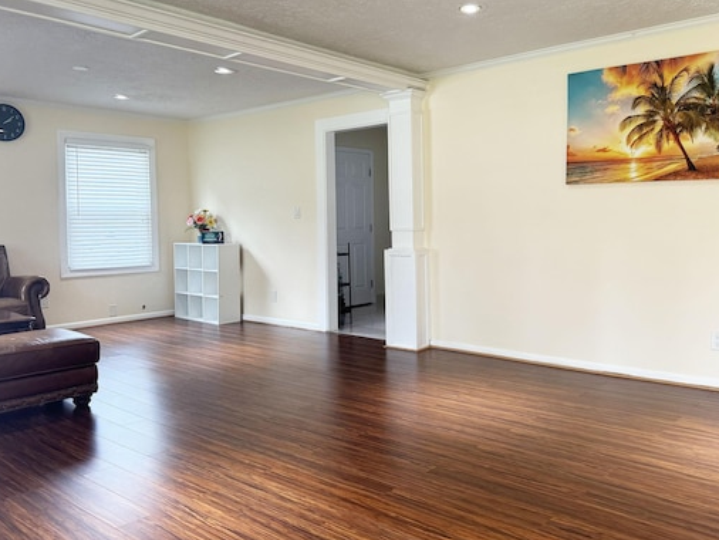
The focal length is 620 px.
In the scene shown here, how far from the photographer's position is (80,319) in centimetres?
705

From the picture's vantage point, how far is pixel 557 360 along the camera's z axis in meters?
4.89

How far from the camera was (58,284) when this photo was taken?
687 centimetres

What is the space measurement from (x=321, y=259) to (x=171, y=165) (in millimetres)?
2609

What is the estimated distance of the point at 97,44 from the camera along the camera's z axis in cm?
435

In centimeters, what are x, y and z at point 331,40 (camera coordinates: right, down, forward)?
(-20, -164, 441)

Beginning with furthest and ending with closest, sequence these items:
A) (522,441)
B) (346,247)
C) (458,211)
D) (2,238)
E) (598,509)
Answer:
(346,247), (2,238), (458,211), (522,441), (598,509)

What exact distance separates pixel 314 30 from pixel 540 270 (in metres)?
2.49

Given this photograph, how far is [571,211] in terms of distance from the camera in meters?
4.73

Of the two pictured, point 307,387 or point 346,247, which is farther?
point 346,247

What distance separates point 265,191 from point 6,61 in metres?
2.90

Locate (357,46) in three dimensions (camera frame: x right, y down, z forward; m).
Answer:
(-0.02, -1.66, 4.56)

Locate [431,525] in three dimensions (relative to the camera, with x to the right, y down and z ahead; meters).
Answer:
(0.28, 0.98, 2.45)

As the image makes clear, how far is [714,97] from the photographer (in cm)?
402

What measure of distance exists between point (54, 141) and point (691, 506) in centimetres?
667

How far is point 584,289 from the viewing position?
185 inches

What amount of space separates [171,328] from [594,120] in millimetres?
4819

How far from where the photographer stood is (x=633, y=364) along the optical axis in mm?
4519

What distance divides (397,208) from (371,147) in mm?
3189

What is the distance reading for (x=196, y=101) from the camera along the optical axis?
21.5ft

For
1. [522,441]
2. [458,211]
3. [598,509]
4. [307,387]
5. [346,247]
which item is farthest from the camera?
[346,247]

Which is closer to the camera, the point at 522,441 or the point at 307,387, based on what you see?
the point at 522,441
